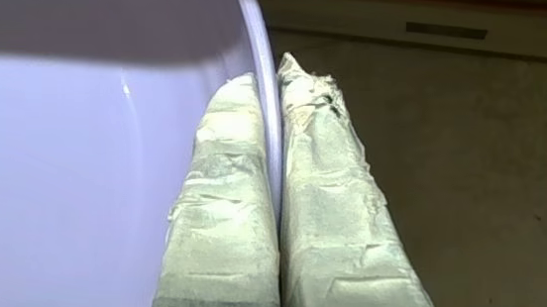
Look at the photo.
<question>How far back from point x=333, y=118 is point x=398, y=157 along the optical axis? (Unit: centimeters) Answer in a sentence.</question>
<answer>It's 56.4 cm deeper.</answer>
<question>Can you tell how far point x=65, y=66 is from the camera? (Unit: centimeters) Tell me briefly.</question>
<answer>Depth: 16.5 cm.</answer>
<question>From the camera's point of view, is point x=531, y=299 or point x=37, y=268 farther away? Tell me briefly.</question>
<answer>point x=531, y=299</answer>
<question>In this picture, how far from the camera is point x=218, y=145? (Unit: centimeters) Tell me briefly.</question>
<answer>Close to 10.5 cm.</answer>
<question>Guess how far point x=364, y=279 is from the lens. (Unit: centimeters) Tell me briefly.</question>
<answer>Maybe 8.4 cm.</answer>
<question>What's the spatial distance between point x=37, y=268 and point x=398, y=157? (Unit: centimeters) Answer in a sentence.</question>
<answer>That's roughly 54.8 cm.</answer>
<question>what is distance between point x=531, y=299 and point x=333, y=118
(Unit: centimeters) Answer in a sentence.</question>
<answer>That's roughly 59.3 cm.</answer>
<question>Estimate the true distance between point x=218, y=145 and point x=364, y=279. (Unit: centimeters) Tell me briefly.</question>
<answer>Looks like 3.4 cm.</answer>
